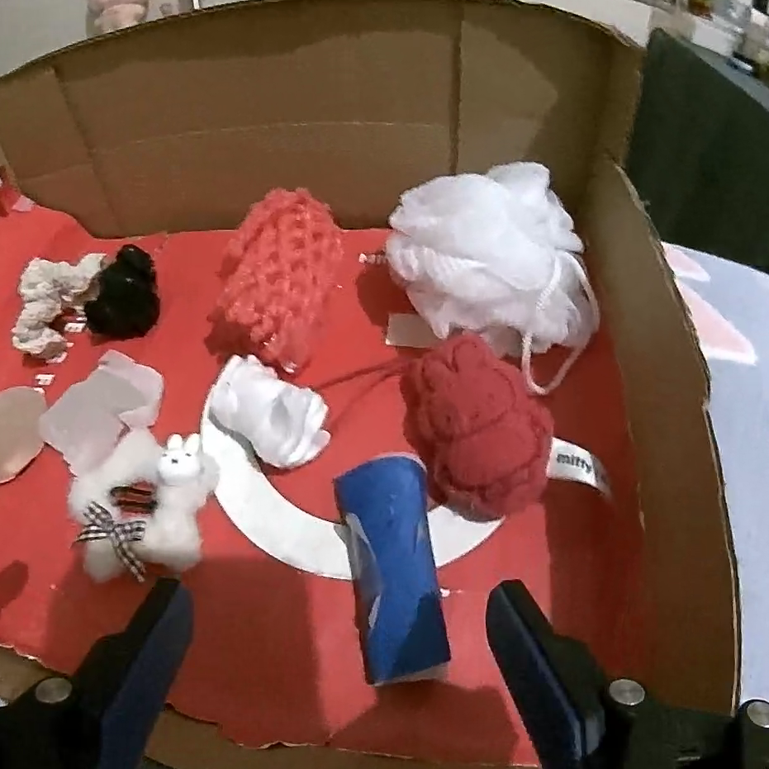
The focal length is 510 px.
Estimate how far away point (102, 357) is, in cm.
23.6
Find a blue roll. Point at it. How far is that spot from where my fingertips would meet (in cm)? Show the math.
Where the fingertips would meet: pixel (339, 596), depth ≈ 12.9 cm
Blue roll: pixel (399, 573), depth ≈ 15.4 cm
Ahead = object depth - fingertip depth = 15.4 - 12.9 = 2.5 cm
Right of the fingertips ≈ 1.9 cm
Down from the fingertips ≈ 0.0 cm
Straight-line distance = √(ahead² + right² + down²) = √(2.5² + 1.9² + 0.0²) = 3.1 cm
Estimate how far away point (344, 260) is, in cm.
25.8
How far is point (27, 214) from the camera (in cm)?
26.5
